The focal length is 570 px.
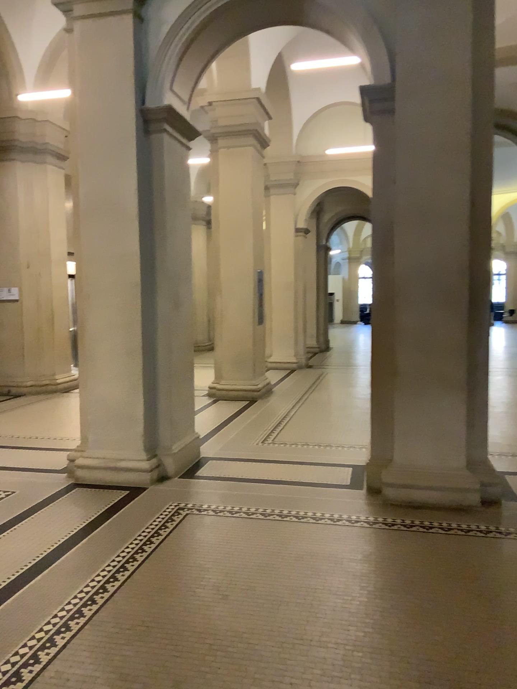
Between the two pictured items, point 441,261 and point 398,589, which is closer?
point 398,589

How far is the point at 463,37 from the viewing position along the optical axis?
13.5 feet

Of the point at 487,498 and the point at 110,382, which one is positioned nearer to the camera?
the point at 487,498

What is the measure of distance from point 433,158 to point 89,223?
2849 millimetres

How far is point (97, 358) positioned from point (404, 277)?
2646 millimetres

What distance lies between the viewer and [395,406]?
4.51 m

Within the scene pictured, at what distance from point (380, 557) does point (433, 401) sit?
138 centimetres

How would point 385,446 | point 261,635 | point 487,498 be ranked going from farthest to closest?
point 385,446 > point 487,498 > point 261,635

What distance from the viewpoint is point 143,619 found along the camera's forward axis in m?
2.79

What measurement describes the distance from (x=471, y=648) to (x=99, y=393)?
3.49 meters

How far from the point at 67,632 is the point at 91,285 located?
9.62 feet

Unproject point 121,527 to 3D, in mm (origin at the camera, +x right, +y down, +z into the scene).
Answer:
(-924, 1293, 3877)

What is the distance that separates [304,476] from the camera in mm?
4867

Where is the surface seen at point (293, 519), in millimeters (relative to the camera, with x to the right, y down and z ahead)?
(253, 1282, 4012)

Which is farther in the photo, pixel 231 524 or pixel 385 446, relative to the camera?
pixel 385 446

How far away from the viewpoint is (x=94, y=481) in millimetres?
4824

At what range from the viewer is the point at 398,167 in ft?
14.1

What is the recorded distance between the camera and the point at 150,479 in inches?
191

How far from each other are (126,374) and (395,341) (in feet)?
7.50

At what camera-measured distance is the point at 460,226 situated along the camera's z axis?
168 inches

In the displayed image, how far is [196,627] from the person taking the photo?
2.72 meters

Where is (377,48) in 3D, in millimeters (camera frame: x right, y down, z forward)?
(915, -2207, 4371)

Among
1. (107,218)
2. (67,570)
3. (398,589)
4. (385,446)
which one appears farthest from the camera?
(107,218)
